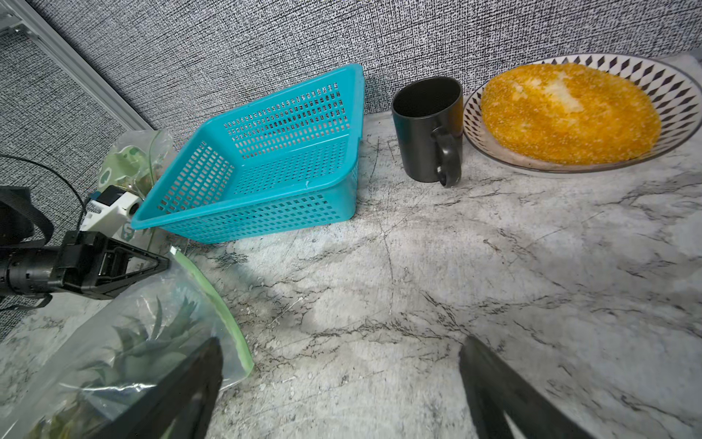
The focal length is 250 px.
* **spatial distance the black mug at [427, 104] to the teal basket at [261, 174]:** 0.345 m
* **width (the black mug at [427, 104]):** 0.077 m
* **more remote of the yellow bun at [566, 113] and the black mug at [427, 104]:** the black mug
